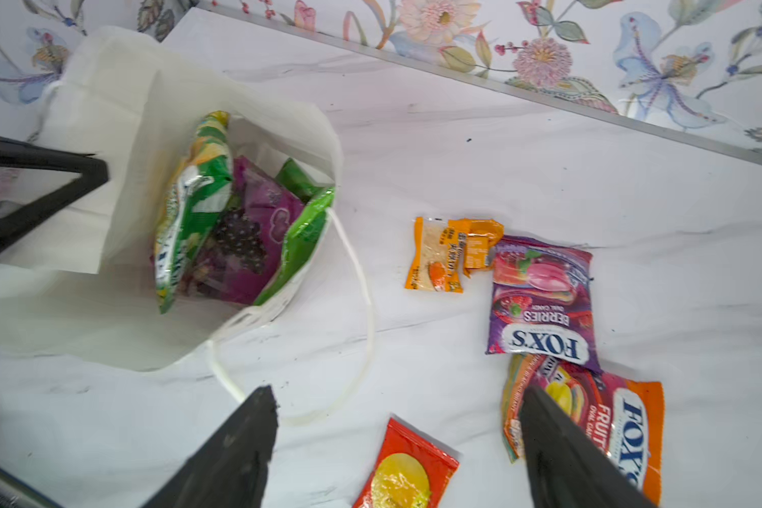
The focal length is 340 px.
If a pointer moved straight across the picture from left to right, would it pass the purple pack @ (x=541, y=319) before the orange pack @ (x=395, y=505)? no
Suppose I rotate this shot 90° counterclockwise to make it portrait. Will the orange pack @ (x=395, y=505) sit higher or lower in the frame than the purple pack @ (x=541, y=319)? lower
